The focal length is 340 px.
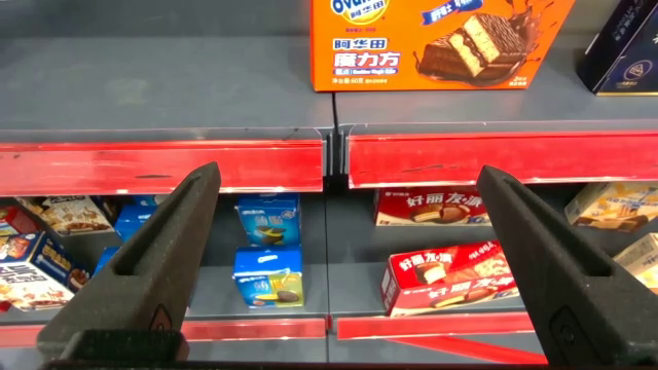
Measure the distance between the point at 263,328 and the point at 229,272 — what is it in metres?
0.11

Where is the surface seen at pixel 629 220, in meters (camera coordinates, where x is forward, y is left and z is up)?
(0.635, -0.574, -0.069)

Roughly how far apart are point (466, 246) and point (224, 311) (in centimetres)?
40.7

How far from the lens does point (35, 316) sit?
0.54 m

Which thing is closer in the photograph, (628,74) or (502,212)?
(502,212)

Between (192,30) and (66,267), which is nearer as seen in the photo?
(192,30)

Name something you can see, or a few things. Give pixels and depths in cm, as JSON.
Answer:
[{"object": "orange box", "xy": [437, 41], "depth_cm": 24.6}]

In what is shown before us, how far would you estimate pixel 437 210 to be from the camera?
25.01 inches

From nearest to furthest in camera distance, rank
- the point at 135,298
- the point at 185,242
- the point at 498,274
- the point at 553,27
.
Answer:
1. the point at 135,298
2. the point at 185,242
3. the point at 553,27
4. the point at 498,274

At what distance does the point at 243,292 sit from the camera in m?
0.51

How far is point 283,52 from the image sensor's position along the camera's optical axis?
0.32 meters

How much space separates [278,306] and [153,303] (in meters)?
0.52

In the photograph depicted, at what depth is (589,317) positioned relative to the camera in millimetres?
70

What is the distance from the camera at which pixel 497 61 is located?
258mm

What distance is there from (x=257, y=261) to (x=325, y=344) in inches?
9.17

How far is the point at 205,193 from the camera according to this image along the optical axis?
10.5 centimetres

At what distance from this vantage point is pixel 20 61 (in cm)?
30.6

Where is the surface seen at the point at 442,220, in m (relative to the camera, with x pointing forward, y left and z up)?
(0.658, -0.224, -0.071)
